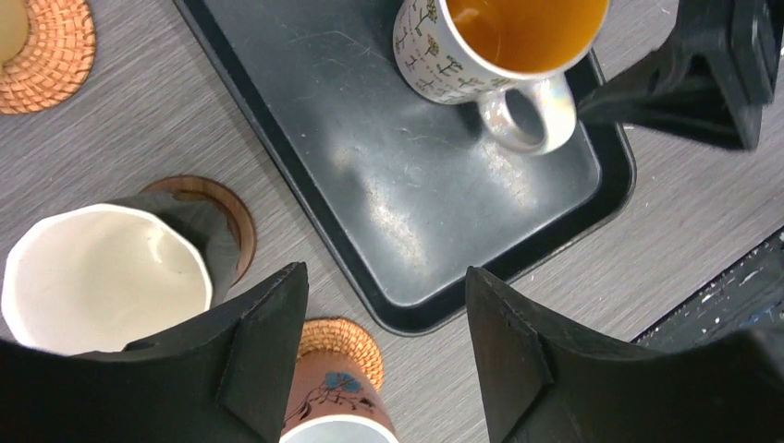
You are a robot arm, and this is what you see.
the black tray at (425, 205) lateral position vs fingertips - 29 millimeters to the right
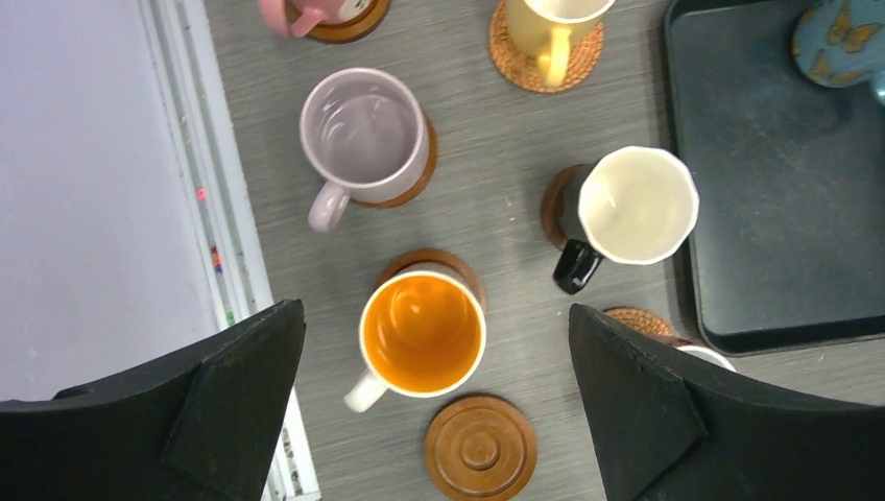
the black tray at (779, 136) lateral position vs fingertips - 326 millimeters to the right
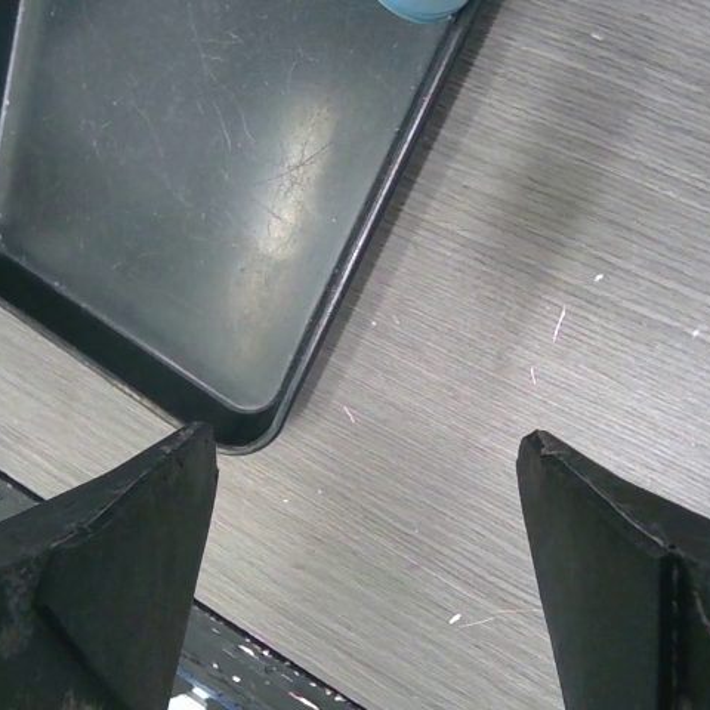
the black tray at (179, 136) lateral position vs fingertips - 94 millimeters to the left
